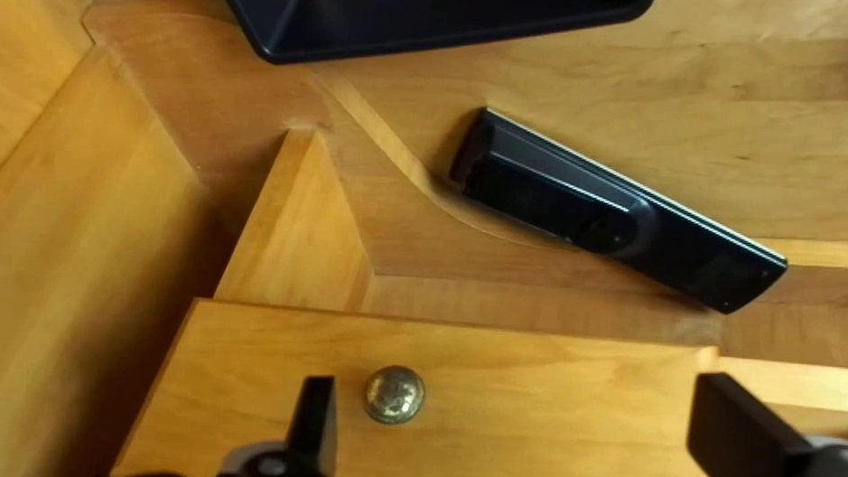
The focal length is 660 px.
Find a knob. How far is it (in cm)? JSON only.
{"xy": [394, 396], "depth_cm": 22.1}
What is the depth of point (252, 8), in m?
0.285
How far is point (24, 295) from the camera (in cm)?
31.3
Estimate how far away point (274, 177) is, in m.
0.354
